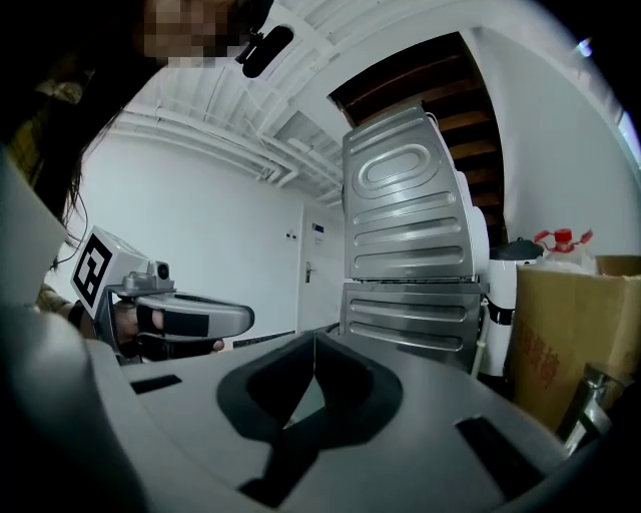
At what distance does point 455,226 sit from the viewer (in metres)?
0.36

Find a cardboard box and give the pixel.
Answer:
(561, 331)

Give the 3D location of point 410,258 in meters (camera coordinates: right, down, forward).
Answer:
(0.303, 0.000, 0.460)

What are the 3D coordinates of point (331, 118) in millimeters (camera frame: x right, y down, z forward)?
(112, -1321, 1132)

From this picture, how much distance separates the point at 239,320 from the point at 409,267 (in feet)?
1.65

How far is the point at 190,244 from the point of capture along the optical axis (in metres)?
1.30

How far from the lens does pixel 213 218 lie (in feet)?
4.84

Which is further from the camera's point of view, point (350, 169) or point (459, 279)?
point (350, 169)

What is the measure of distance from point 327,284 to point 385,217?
2110 millimetres

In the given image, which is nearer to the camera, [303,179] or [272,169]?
[272,169]

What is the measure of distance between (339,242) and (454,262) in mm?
2518

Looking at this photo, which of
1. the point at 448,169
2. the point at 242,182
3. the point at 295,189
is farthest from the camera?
the point at 295,189

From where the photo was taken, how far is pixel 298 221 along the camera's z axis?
2.27m

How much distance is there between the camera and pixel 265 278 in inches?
72.78

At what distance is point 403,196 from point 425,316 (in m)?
0.42

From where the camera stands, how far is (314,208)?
2528 mm

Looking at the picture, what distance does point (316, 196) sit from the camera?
2584mm

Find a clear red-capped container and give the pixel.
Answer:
[561,240]

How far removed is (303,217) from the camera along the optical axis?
7.694ft

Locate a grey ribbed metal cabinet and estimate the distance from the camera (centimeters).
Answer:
(412, 230), 46.2 centimeters
